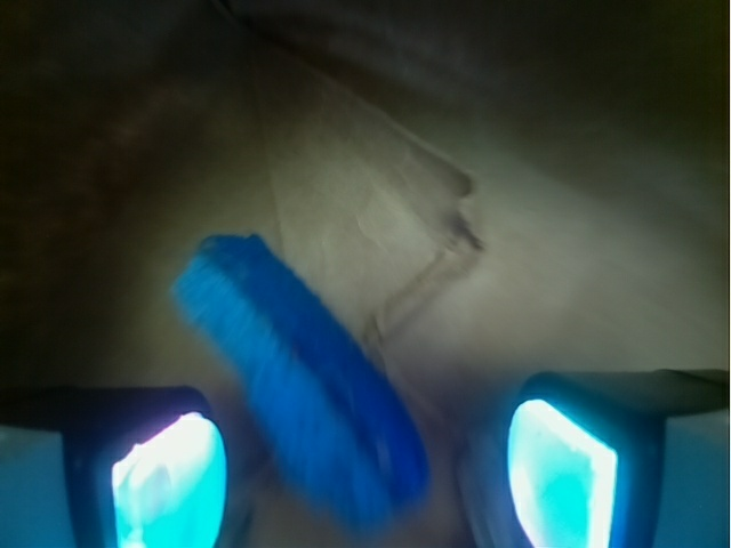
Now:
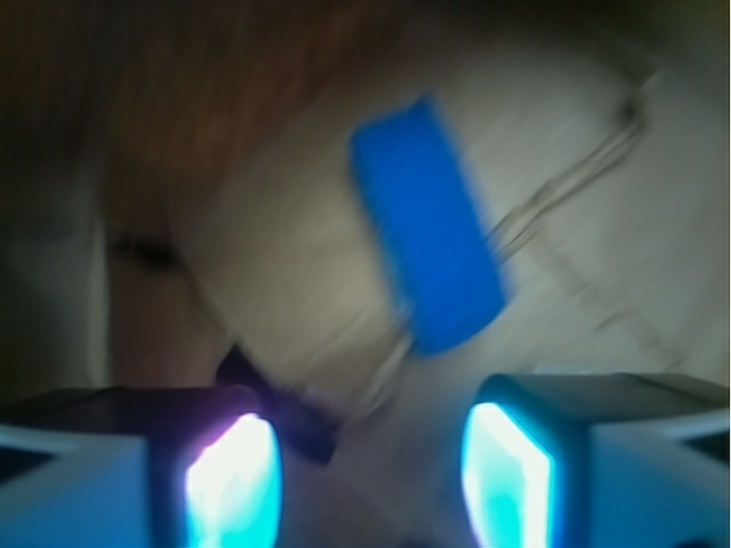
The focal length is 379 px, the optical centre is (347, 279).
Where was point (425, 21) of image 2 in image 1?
[233, 111]
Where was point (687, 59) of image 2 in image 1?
[552, 133]
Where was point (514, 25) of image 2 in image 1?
[337, 110]
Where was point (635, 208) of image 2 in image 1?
[487, 330]
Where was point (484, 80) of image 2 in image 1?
[306, 184]
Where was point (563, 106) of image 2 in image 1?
[399, 212]
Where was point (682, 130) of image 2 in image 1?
[544, 227]
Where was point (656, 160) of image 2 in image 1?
[511, 269]
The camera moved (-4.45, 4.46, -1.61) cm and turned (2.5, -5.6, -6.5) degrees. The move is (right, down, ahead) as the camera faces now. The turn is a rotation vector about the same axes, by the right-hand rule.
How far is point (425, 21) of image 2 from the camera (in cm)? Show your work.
Match in image 1: (233, 111)
Lens distortion: too large to triangulate
Estimated depth ≈ 12.9 cm
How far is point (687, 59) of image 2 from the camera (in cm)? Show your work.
Match in image 1: (552, 133)
Lens distortion: too large to triangulate
Estimated depth ≈ 10.7 cm
